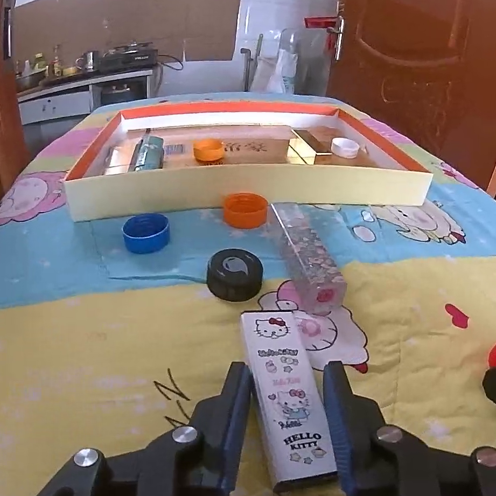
Express, in the camera's frame, the shift needed to bring the black cap near column 236, row 272 to the location of the hello kitty box near column 295, row 435: left/right, up/down, forward/back. Right 29 mm, then down 59 mm, then back 60 mm.
Would the black cap near column 236, row 272 be too wide for fingers opened to 49 mm? Nope.
